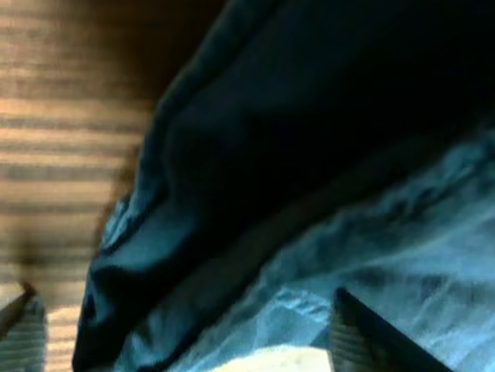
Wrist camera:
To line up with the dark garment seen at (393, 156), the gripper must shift right.
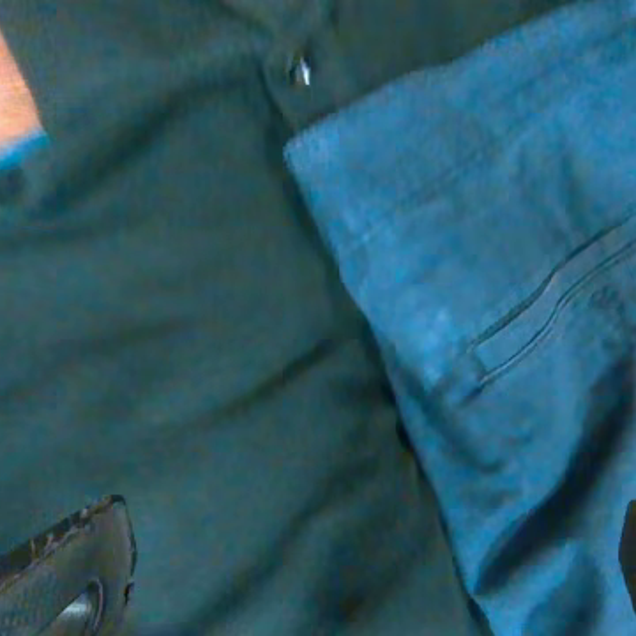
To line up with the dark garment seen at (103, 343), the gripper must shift left.
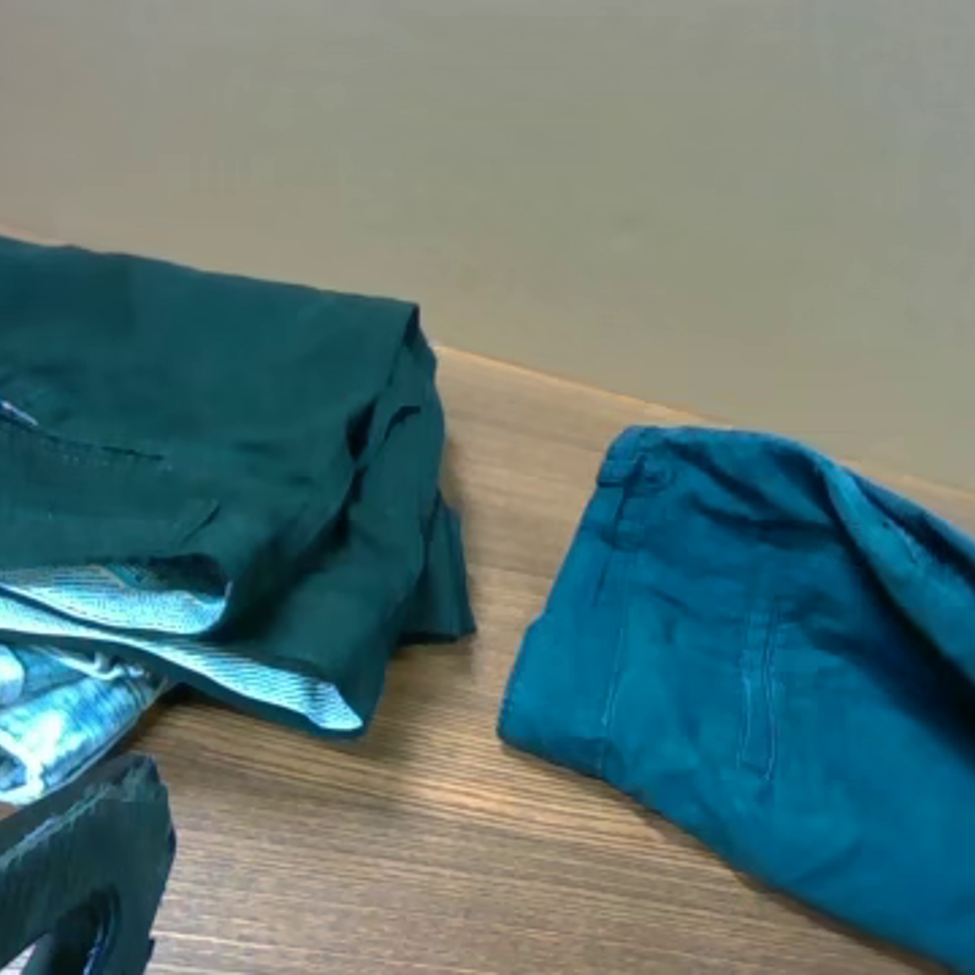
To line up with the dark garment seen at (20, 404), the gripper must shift left.
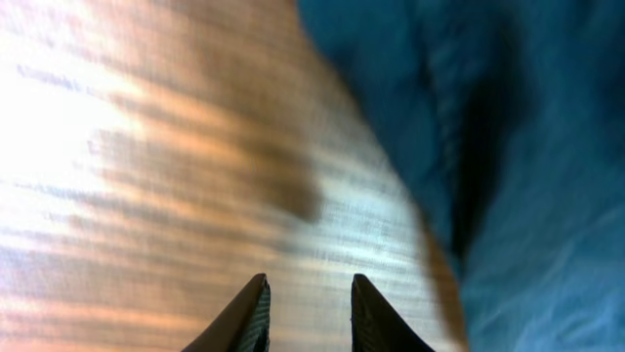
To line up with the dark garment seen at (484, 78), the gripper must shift right.
